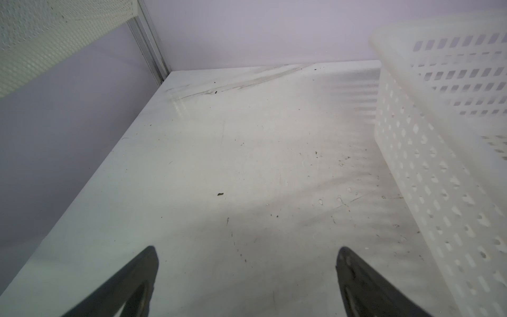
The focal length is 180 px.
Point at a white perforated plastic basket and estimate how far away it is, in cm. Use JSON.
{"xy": [441, 126], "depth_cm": 10.3}
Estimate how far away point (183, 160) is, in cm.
23.7
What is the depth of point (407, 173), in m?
0.15
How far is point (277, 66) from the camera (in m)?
0.36
